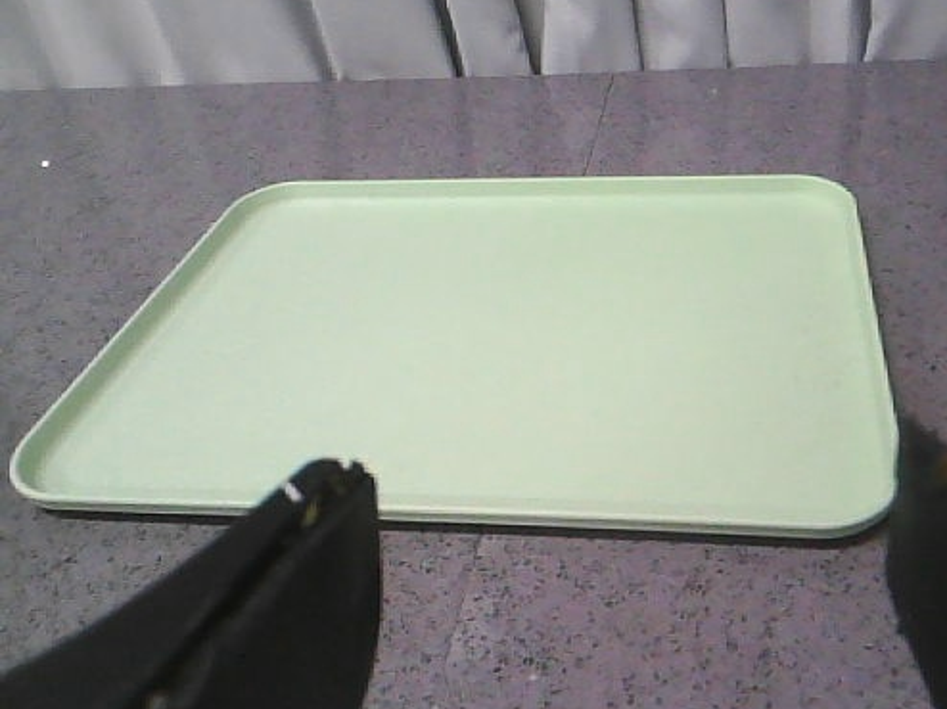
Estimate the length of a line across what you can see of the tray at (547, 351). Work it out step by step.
Physical size ≈ 38.1 cm
Edge pixels: (98, 356), (882, 356)
Size in the image = 882 - 98 = 784 px
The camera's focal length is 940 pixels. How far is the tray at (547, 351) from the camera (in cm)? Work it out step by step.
Depth = focal length · physical size / size in the image = 940 · 38.1 / 784 = 45.7 cm
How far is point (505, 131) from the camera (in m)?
0.685
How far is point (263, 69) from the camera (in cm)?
80.1
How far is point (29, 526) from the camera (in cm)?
40.0
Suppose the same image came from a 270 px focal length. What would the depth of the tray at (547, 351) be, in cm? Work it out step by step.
Depth = focal length · physical size / size in the image = 270 · 38.1 / 784 = 13.1 cm
